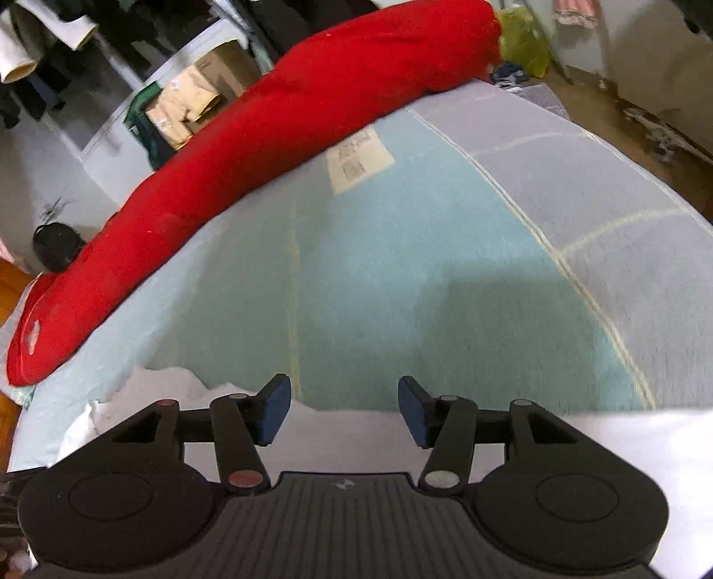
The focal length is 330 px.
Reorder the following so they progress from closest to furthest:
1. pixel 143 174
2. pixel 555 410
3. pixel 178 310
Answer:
pixel 555 410 → pixel 178 310 → pixel 143 174

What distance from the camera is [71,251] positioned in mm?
1430

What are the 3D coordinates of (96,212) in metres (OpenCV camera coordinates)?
(-1.854, -0.710, 1.891)

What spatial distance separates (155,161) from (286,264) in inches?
63.00

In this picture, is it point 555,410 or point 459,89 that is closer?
point 555,410

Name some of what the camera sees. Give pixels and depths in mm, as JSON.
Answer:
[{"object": "bed", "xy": [371, 260], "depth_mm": 261}]

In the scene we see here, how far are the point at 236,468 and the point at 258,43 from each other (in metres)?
1.767

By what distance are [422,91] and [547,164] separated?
24.5 cm

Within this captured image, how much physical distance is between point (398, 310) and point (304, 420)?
0.310 feet

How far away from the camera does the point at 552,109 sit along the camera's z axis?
581 mm

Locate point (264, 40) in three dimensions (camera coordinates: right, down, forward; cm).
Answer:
(-29.6, -99.0, 90.4)

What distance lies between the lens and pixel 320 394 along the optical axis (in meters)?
0.211

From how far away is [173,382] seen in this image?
286 millimetres

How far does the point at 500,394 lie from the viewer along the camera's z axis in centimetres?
15.4

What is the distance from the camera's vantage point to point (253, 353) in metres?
0.269

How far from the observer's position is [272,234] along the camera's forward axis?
37.2cm

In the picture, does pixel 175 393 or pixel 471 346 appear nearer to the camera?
pixel 471 346

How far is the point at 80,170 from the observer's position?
1.795 metres
